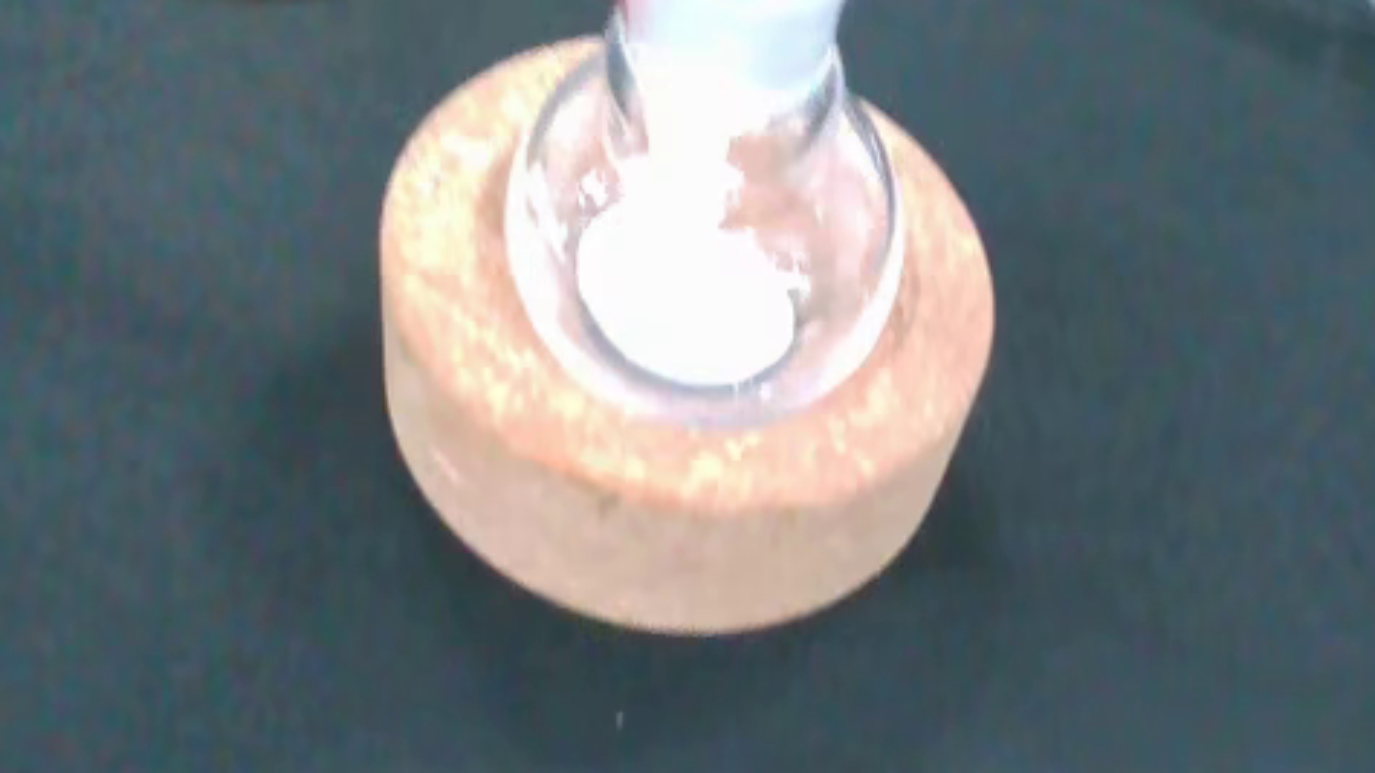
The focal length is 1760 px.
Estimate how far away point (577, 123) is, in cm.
21.2
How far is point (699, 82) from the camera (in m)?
0.19
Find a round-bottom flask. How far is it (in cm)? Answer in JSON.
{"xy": [701, 207], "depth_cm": 20.9}
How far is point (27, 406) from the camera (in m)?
0.23
